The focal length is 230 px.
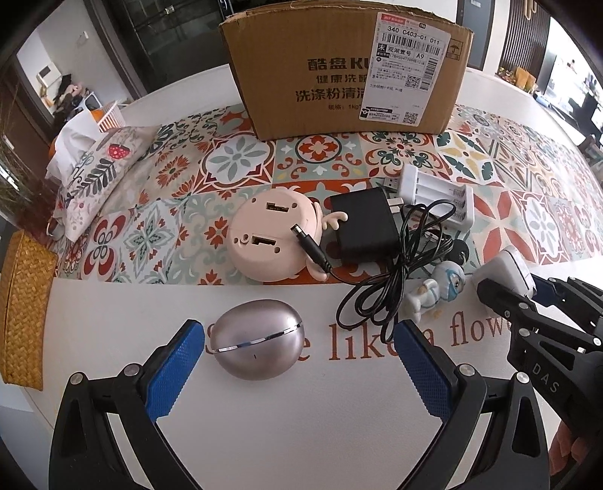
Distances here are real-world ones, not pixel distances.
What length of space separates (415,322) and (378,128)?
20.9 centimetres

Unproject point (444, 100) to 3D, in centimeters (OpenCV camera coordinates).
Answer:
(15.8, -17.0, 17.2)

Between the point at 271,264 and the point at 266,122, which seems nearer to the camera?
the point at 271,264

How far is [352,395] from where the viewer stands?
135mm

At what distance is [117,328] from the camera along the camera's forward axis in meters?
0.175

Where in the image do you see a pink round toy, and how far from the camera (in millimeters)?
(273, 237), 150 millimeters

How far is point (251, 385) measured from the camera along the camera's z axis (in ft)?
0.478

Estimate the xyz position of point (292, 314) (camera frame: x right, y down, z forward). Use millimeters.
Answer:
(-4, 36, 142)

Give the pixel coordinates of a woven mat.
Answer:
[22,308]

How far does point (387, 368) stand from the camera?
139 millimetres

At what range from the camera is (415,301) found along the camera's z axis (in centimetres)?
13.3

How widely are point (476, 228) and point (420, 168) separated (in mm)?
85

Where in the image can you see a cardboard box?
(343, 68)

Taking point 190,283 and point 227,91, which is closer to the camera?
point 190,283

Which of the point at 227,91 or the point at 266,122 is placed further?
the point at 227,91

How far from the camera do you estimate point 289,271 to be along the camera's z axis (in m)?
0.151

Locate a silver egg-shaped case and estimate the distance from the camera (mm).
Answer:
[258,339], 132 mm

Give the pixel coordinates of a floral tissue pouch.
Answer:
[94,173]

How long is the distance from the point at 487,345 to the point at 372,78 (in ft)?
0.835

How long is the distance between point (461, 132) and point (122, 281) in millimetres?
459

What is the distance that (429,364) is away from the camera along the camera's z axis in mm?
72

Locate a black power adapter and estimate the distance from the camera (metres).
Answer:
(363, 225), 0.153 metres

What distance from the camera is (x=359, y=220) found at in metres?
0.155
